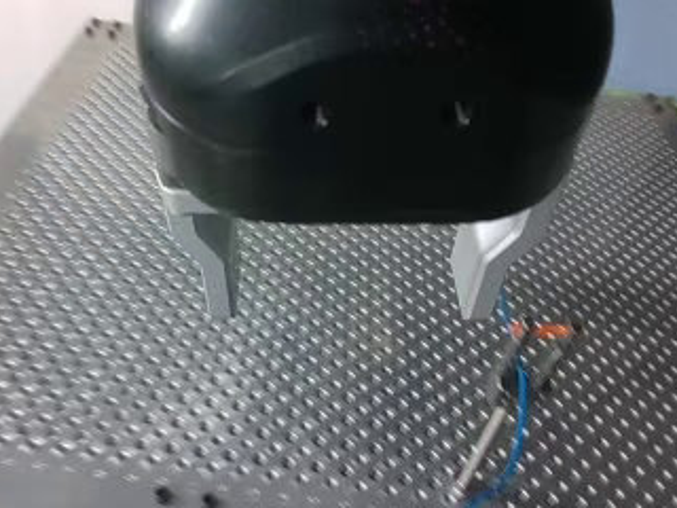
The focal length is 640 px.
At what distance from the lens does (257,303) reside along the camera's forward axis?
1.764 feet

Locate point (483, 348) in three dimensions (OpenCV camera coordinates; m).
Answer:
(0.120, 0.078, 0.538)

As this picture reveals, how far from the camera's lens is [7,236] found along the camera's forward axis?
555 millimetres

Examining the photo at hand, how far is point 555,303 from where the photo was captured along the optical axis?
0.587 metres

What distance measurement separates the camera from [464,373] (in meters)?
0.513

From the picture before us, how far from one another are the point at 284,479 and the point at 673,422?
0.304 meters

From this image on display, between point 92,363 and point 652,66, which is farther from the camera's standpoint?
point 652,66

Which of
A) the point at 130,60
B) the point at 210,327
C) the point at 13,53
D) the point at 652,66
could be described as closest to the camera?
the point at 210,327

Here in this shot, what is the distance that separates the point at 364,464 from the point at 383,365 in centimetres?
8.9

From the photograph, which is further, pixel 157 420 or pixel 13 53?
pixel 13 53

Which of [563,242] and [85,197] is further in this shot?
[563,242]

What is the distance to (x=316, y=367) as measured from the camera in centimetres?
49.6

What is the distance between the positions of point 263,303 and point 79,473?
19.6 cm

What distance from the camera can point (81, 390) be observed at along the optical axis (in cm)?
45.1

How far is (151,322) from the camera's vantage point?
0.505 metres

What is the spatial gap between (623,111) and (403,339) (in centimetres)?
54.4

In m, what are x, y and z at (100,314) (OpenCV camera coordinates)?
(-0.191, 0.048, 0.505)

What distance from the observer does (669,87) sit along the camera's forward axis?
97.6cm

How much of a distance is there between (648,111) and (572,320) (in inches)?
18.08

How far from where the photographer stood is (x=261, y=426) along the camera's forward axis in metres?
0.452

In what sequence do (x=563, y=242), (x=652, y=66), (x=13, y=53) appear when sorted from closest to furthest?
(x=563, y=242) → (x=652, y=66) → (x=13, y=53)

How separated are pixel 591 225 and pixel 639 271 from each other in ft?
0.233

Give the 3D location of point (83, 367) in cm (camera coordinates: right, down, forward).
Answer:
(-18.9, 8.4, 46.6)
